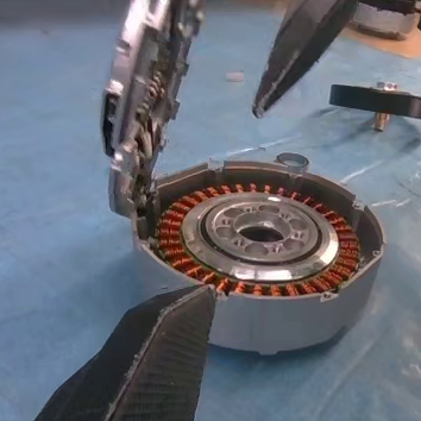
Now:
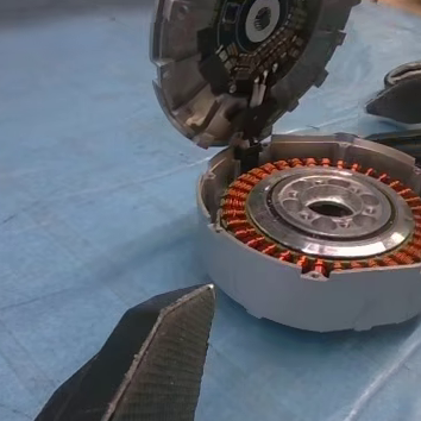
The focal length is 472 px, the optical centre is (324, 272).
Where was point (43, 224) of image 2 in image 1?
[3, 246]
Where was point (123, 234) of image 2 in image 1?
[87, 254]
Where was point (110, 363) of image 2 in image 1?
on the gripper
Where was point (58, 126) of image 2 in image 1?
[4, 145]
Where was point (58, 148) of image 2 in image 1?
[7, 168]
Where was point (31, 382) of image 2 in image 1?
[16, 400]
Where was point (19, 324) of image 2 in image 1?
out of view
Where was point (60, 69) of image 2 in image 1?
out of view
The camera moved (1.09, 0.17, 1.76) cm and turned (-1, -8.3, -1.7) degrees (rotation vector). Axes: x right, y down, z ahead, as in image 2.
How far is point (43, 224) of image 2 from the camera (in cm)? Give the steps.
Match in image 1: (3, 246)
Lens distortion: too large to triangulate
Depth ≈ 18.0 cm
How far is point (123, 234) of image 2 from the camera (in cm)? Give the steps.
Match in image 1: (87, 254)
Lens distortion: small
Without the rotation = (87, 254) rotated by (1, 8.3, 1.7) degrees = (168, 241)
Shift in x = 168 - 123 = 45 px
Pixels from centre = 168 - 324 = -156 px
Depth = (focal length × move right - pixels from centre × move ahead) / shift = (472 × 1.09 - (-156) × 1.76) / 45 = (514.48 - (-274.56)) / 45 = 789.04 / 45 = 17.5 cm
